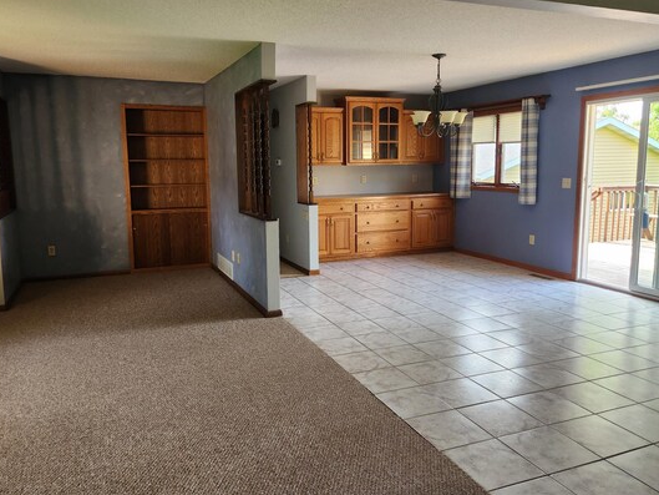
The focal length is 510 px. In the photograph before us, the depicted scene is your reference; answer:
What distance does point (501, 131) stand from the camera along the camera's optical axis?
7028 mm

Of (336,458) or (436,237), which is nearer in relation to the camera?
(336,458)

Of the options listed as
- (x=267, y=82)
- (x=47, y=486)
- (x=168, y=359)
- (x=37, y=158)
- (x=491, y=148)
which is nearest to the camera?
(x=47, y=486)

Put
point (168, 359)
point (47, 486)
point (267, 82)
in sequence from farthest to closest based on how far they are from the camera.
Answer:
point (267, 82), point (168, 359), point (47, 486)

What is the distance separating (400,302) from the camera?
17.0 feet

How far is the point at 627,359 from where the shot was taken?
370 cm

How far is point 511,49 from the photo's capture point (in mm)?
4726

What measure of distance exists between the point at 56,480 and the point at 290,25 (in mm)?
3177

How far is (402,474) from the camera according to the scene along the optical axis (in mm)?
2319

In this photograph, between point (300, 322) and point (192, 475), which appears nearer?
point (192, 475)

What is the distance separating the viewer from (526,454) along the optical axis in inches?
98.7

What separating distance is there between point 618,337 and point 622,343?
0.52 ft

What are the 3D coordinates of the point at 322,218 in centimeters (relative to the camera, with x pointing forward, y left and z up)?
(708, 11, 40)

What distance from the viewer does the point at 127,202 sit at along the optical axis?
6311 millimetres

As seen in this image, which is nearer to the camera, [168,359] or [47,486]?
[47,486]

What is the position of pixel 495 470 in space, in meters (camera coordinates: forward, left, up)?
(2.37, -0.76, -1.02)

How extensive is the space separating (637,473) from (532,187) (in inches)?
177

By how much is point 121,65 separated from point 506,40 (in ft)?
12.3

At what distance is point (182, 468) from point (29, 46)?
3.84m

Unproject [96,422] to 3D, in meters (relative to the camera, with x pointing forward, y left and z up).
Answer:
(2.74, 1.27, -0.95)

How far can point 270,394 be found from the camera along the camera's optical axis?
3.09 metres

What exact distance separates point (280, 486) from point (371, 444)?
545 mm

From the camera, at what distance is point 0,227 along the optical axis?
4.78 m
